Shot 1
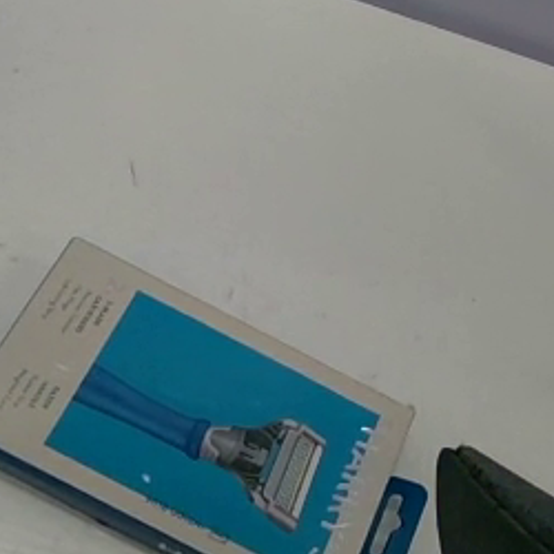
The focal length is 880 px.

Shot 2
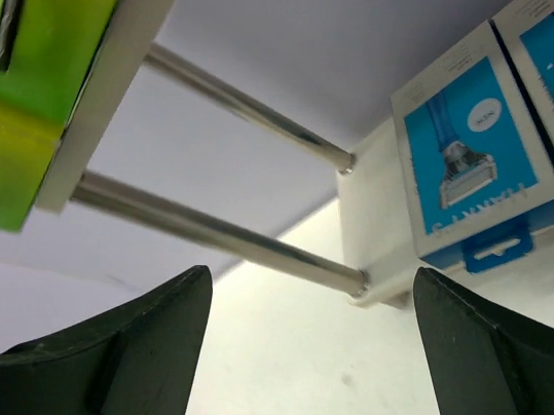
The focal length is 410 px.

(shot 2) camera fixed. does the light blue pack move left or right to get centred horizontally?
left
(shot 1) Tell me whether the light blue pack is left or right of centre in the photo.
left
